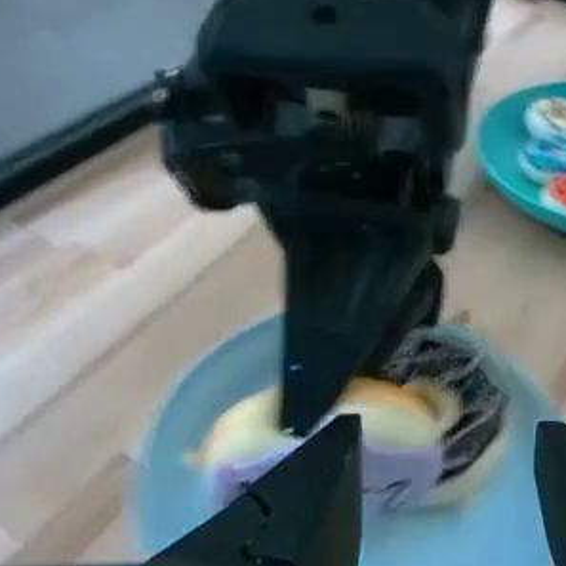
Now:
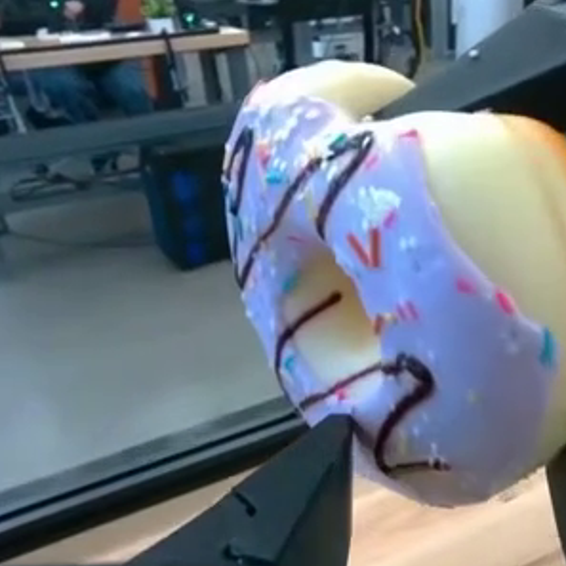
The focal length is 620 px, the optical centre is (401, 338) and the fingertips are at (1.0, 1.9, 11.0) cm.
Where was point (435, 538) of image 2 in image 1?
[61, 317]
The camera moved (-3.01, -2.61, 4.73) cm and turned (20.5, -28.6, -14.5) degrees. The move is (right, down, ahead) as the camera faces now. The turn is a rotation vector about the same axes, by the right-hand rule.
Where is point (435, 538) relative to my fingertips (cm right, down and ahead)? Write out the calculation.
Match in image 1: (61, 317)
Lens distortion: small
With the camera's turn undone = (61, 317) rotated by (-20.5, 28.6, 14.5) degrees = (381, 495)
Shift in x = 381 - 435 = -54 px
Pixels from centre = 381 - 401 = -20 px
Depth = (focal length * move right - pixels from centre * move ahead) / shift = (620 * (-3.01) - (-20) * 4.73) / (-54) = (-1866.2 - (-94.6)) / (-54) = -1771.6 / (-54) = 32.8 cm
Right of the camera = (x - centre x) * depth / focal length = (435 - 401) * 32.8 / 620 = 1.8 cm
Down from the camera = (y - centre y) * depth / focal length = (538 - 338) * 32.8 / 620 = 10.6 cm
From the fingertips = (right, down, depth) - fingertips = (1.8, 10.6, 32.8) - (1.0, 1.9, 11.0) = (0.8, 8.7, 21.8) cm
Between the fingers? no
